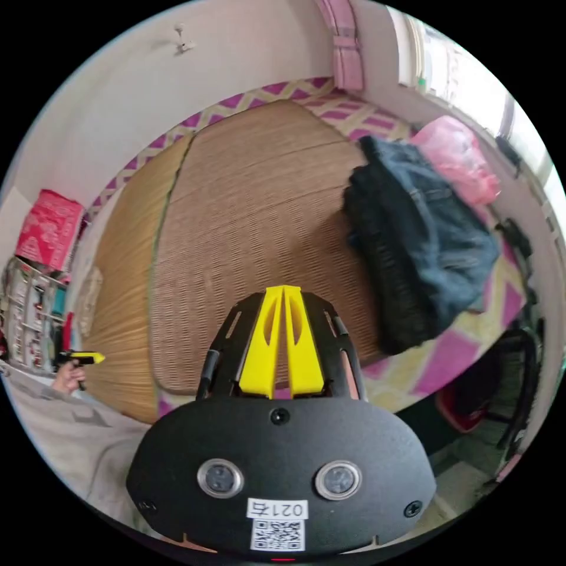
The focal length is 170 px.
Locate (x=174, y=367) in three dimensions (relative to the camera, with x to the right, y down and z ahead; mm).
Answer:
(-299, 204, 365)

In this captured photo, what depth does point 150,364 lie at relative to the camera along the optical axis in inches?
14.89

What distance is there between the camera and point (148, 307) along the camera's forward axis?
44.3 cm

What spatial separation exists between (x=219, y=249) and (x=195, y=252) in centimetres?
9.2

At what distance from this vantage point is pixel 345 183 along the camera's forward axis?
0.431m

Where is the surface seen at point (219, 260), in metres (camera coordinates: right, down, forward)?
(-0.179, -0.080, 0.430)

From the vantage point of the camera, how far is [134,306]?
1.513 ft

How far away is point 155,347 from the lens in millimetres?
394

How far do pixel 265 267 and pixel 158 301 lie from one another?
0.363 metres

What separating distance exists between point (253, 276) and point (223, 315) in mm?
116

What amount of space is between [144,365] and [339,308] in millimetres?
581

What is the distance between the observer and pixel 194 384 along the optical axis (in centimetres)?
33.7

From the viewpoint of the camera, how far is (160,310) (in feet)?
1.409

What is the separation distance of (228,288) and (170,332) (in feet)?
0.718

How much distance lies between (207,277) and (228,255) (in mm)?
82

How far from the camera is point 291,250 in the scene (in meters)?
0.393

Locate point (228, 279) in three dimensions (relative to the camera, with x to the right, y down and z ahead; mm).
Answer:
(-145, -26, 408)

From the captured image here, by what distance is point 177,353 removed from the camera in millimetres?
376
